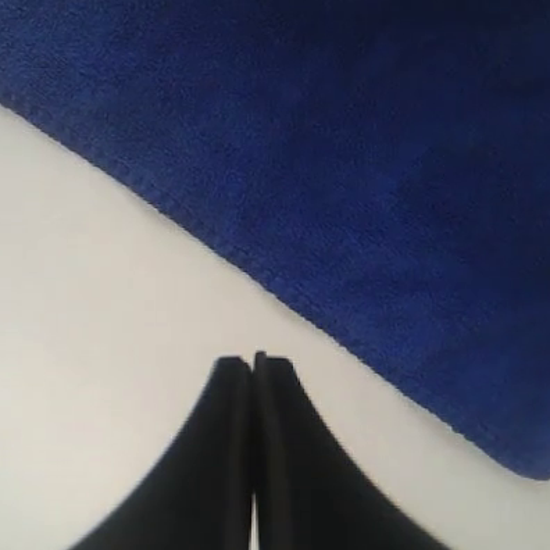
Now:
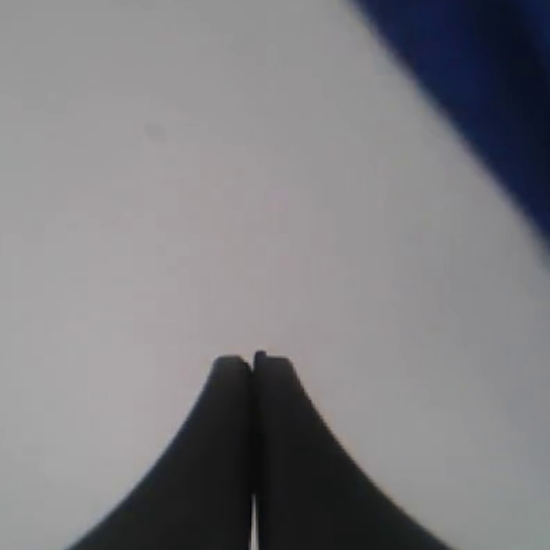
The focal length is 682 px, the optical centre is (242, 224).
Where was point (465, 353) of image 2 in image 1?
[120, 369]
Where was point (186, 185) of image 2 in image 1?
out of view
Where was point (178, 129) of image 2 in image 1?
out of view
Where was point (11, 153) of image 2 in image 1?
out of view
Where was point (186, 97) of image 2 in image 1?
out of view
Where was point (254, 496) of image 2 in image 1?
on the gripper
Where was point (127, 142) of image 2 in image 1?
out of view
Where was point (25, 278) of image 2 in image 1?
out of view
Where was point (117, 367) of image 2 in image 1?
out of view
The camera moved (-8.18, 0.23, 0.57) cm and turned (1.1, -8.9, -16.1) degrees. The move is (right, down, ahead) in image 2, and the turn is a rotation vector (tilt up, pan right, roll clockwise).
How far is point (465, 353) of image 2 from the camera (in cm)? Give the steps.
Match in image 1: (120, 369)
Lens distortion: small
Corrected for the turn = (120, 369) rotated by (-1.1, 8.9, 16.1) degrees = (189, 355)
Parallax in x = 189 − 465 = -276 px
Pixels from centre = 189 − 242 = -53 px
Depth = (focal length × move right − pixels from centre × move ahead) / parallax = (682 × (-8.18) − (-53) × 0.57) / (-276) = (-5578.76 − (-30.21)) / (-276) = -5548.55 / (-276) = 20.1 cm
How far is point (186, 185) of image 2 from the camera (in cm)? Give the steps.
Match in image 1: out of view, so can't triangulate
Depth ≈ 21.6 cm
